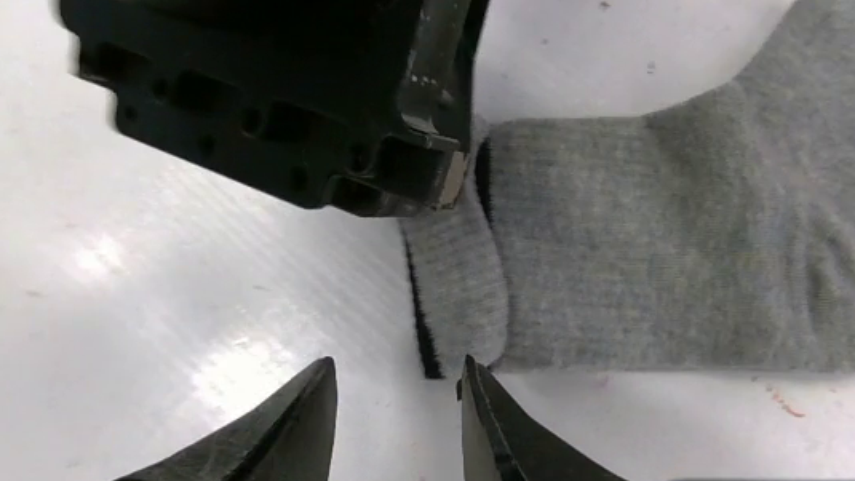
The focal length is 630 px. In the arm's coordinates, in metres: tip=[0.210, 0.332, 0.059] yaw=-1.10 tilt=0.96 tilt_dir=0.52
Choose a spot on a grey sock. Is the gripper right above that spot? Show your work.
Grey sock: at (731, 227)
Where the gripper would land: (415, 372)
Error right in the picture ≈ 0.098 m
Error up in the picture ≈ 0.044 m
Picture right, in the arm's axes = (cos(yaw), sin(yaw)) = (cos(-1.10), sin(-1.10)) = (0.454, -0.891)
Picture up, in the arm's axes = (-sin(yaw), cos(yaw)) = (0.891, 0.454)
Move = error right × picture right + error up × picture up = 0.098 × (0.454, -0.891) + 0.044 × (0.891, 0.454) = (0.084, -0.067) m
New position = tip + move = (0.210, 0.332) + (0.084, -0.067) = (0.294, 0.265) m
Distance to move = √(0.084² + (-0.067)²) = 0.107 m
Lined up (within 0.02 m)? 0.107 ≥ 0.02, so no
